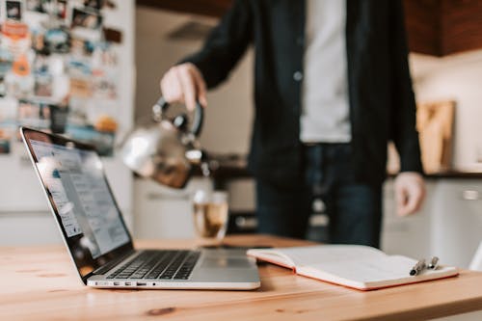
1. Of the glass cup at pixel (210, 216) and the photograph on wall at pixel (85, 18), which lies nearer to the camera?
the glass cup
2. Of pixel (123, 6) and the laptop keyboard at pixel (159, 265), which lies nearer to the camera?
the laptop keyboard at pixel (159, 265)
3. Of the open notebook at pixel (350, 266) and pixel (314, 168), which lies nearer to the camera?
the open notebook at pixel (350, 266)
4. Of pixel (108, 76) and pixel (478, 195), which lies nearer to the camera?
pixel (108, 76)
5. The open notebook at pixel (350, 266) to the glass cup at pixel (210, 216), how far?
approximately 44 centimetres
